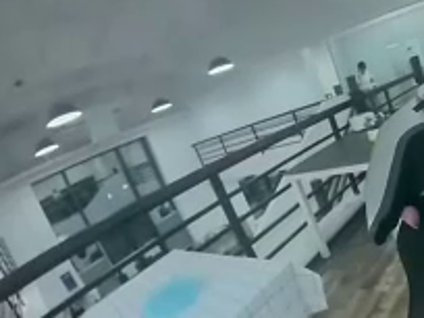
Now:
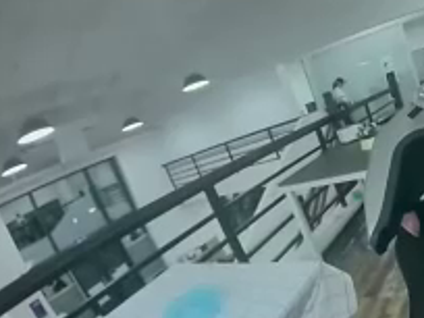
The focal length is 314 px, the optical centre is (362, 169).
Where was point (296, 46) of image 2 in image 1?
[319, 30]
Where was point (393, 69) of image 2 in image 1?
[418, 53]
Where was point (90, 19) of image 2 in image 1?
[114, 7]
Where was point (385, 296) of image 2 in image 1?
[381, 289]
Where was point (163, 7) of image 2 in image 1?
out of view
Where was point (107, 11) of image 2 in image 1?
out of view
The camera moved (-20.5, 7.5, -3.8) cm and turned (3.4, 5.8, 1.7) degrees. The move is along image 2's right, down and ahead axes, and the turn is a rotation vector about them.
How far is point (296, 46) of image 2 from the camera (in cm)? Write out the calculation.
Match in image 1: (319, 30)
Lens distortion: too large to triangulate
Depth ≈ 615.1 cm
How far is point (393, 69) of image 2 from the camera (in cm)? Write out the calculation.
Match in image 1: (418, 53)
Lens distortion: too large to triangulate
Depth ≈ 612.3 cm
